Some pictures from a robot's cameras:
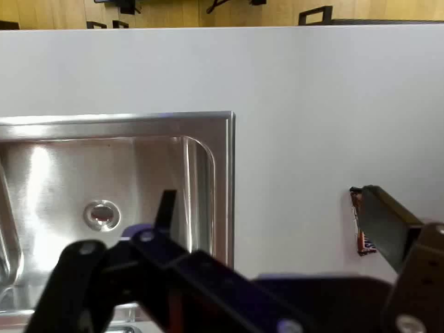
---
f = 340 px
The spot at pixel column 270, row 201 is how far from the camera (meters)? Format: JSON {"value_m": 0.537}
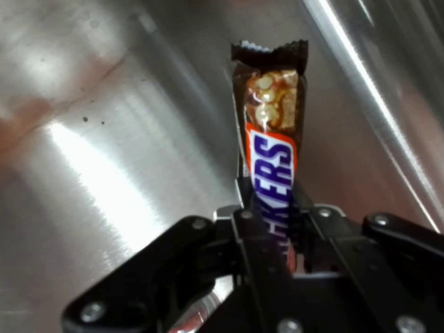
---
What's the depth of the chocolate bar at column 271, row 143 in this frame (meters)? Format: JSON {"value_m": 0.140}
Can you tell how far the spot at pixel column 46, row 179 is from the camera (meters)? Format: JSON {"value_m": 0.205}
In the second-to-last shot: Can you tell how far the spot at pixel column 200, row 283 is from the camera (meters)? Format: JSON {"value_m": 0.084}
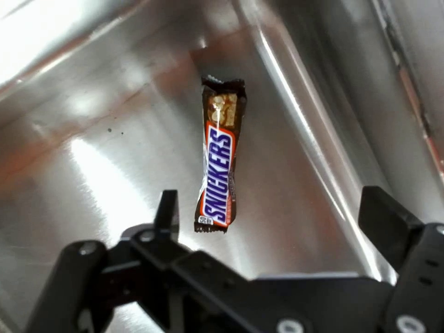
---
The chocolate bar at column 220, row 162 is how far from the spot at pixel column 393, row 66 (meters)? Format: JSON {"value_m": 0.132}
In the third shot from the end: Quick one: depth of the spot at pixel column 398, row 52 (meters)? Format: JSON {"value_m": 0.481}
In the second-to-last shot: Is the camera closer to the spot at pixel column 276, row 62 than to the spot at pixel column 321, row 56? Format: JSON {"value": true}
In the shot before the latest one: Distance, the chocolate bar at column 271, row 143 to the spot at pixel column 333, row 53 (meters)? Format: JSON {"value_m": 0.068}
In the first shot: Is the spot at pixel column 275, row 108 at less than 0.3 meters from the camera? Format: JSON {"value": false}
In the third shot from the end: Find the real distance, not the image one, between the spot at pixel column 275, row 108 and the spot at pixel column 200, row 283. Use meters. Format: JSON {"value_m": 0.429}
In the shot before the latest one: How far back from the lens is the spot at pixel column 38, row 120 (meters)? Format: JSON {"value_m": 0.196}
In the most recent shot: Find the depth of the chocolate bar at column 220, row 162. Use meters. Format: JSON {"value_m": 0.258}
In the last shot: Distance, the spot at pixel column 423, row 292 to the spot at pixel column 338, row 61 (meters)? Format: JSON {"value_m": 0.157}
